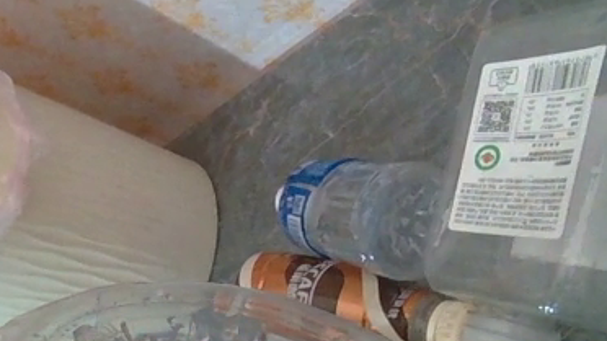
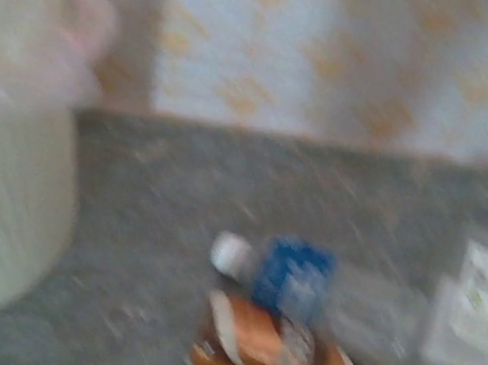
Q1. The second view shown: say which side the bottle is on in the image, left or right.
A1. right

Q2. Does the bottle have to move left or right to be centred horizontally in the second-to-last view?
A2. left

